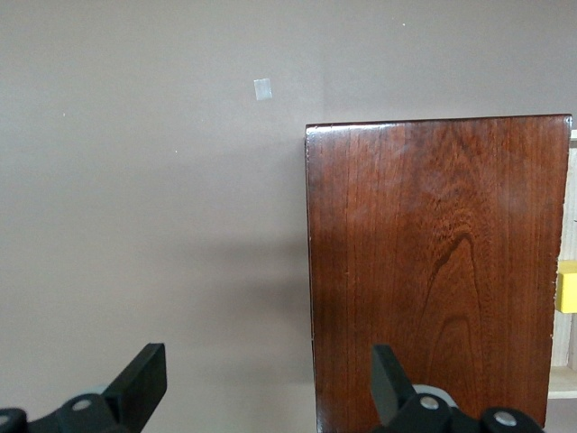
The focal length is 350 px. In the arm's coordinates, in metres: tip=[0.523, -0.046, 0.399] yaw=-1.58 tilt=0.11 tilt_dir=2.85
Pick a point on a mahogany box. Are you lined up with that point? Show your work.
Mahogany box: pixel (433, 271)
Where the gripper would land: (292, 211)
Error right in the picture ≈ 0.150 m
Error up in the picture ≈ -0.031 m
Picture right, in the arm's axes = (cos(yaw), sin(yaw)) = (cos(-1.58), sin(-1.58)) = (-0.009, -1.000)
Picture up, in the arm's axes = (-sin(yaw), cos(yaw)) = (1.000, -0.009)
Move = error right · picture right + error up · picture up = 0.150 · (-0.009, -1.000) + (-0.031) · (1.000, -0.009) = (-0.032, -0.150) m
New position = tip + move = (0.523, -0.046) + (-0.032, -0.150) = (0.491, -0.196) m
Distance to move = √((-0.032)² + (-0.150)²) = 0.153 m
Lined up (within 0.02 m)? 0.153 ≥ 0.02, so no
